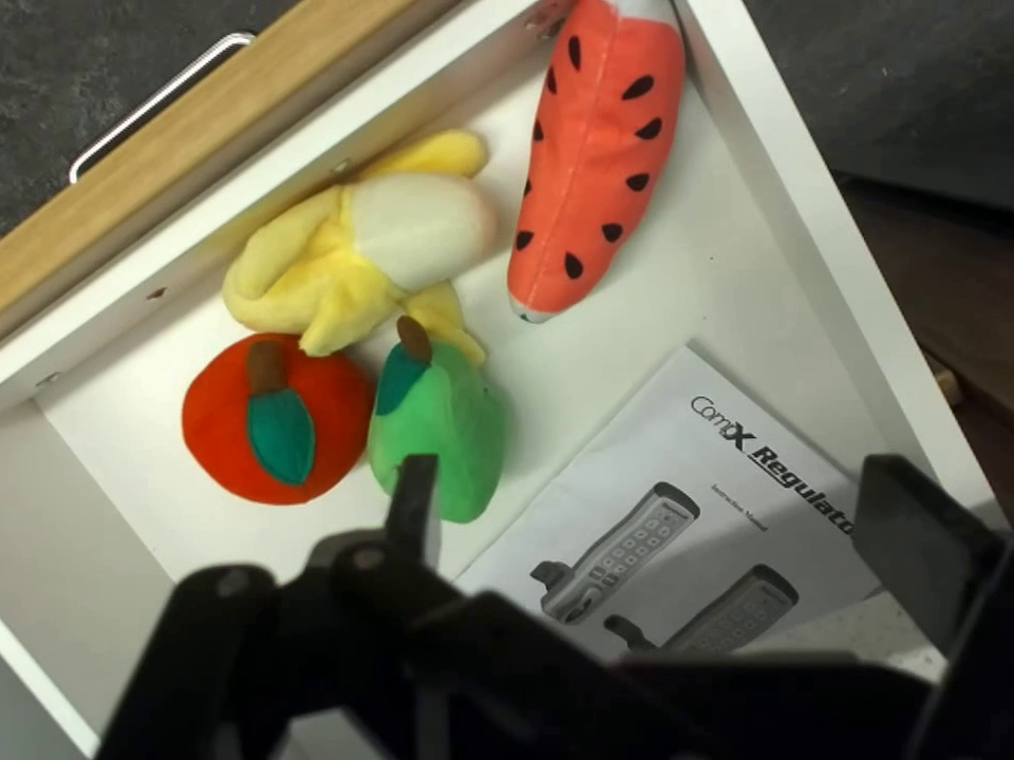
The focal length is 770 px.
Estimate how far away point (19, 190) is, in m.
1.19
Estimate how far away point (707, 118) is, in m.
0.32
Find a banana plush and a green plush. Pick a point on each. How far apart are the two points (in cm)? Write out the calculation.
Banana plush: pixel (358, 257), depth ≈ 30.3 cm
Green plush: pixel (437, 418), depth ≈ 32.4 cm
Difference across the image ≈ 7.1 cm
Depth difference = 32.4 − 30.3 = 2.1 cm
Total distance = √(difference across the image² + depth difference²) = √(7.1² + 2.1²) = 7.4 cm
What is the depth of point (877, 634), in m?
0.22
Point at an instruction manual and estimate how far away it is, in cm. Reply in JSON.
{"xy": [677, 552], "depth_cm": 38.5}
